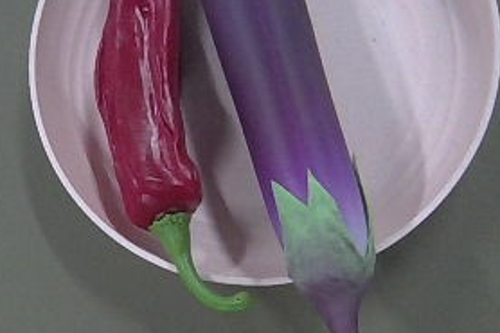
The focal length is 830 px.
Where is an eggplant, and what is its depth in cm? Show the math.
Position in the image: (258, 51)
Edge pixels: (237, 112), (325, 85)
Span in the image = √((325 − 237)² + (112 − 85)²) = 92 px
Physical span ≈ 3.6 cm
Distance from the camera = focal length × physical span ÷ span in the image = 830 × 3.6 ÷ 92 = 32.5 cm
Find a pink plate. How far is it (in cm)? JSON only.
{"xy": [419, 51], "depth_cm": 36.7}
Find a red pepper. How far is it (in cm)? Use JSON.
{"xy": [146, 87], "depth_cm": 35.2}
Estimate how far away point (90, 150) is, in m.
0.382
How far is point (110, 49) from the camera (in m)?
0.362
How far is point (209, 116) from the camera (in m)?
0.382
